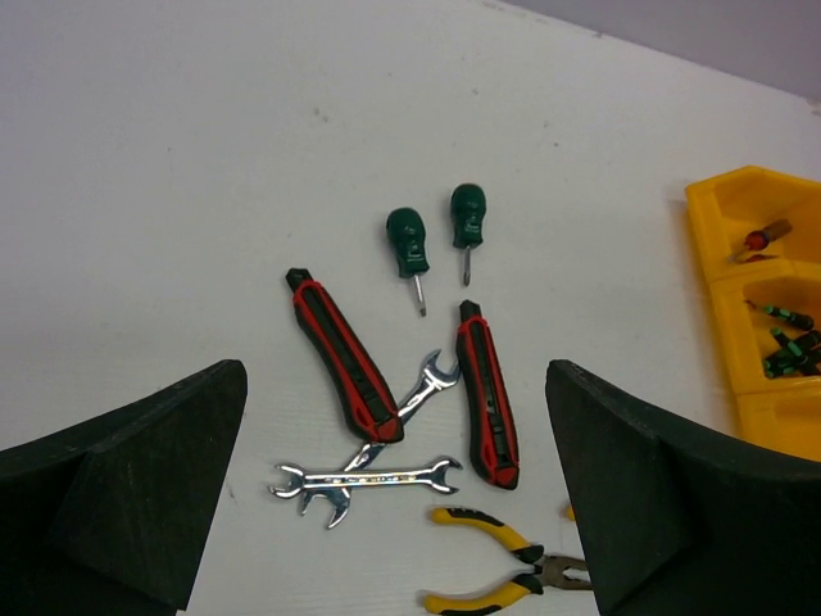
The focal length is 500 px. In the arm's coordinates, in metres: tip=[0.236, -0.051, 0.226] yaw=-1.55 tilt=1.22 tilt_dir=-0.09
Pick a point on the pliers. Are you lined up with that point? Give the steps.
Pliers: pixel (548, 565)
Spot straight below the gripper: (314, 437)
Error right in the image ≈ 0.184 m
Error up in the image ≈ -0.095 m
Image right, in the arm's axes = (cos(yaw), sin(yaw)) = (cos(-1.55), sin(-1.55)) = (0.021, -1.000)
Image up, in the arm's axes = (-sin(yaw), cos(yaw)) = (1.000, 0.021)
Move = error right * image right + error up * image up = 0.184 * (0.021, -1.000) + (-0.095) * (1.000, 0.021) = (-0.091, -0.186) m
Goal = tip + move = (0.236, -0.051) + (-0.091, -0.186) = (0.145, -0.237) m
Length of the move = sqrt((-0.091)^2 + (-0.186)^2) = 0.207 m
Lined up (within 0.02 m)? 0.207 >= 0.02, so no
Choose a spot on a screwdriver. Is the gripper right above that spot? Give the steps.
Screwdriver: pixel (468, 205)
Spot straight below the gripper: (314, 437)
Error right in the image ≈ 0.125 m
Error up in the image ≈ 0.206 m
Image right, in the arm's axes = (cos(yaw), sin(yaw)) = (cos(-1.55), sin(-1.55)) = (0.021, -1.000)
Image up, in the arm's axes = (-sin(yaw), cos(yaw)) = (1.000, 0.021)
Move = error right * image right + error up * image up = 0.125 * (0.021, -1.000) + 0.206 * (1.000, 0.021) = (0.209, -0.121) m
Goal = tip + move = (0.236, -0.051) + (0.209, -0.121) = (0.445, -0.172) m
Length of the move = sqrt(0.209^2 + (-0.121)^2) = 0.241 m
Lined up (within 0.02 m)? 0.241 >= 0.02, so no
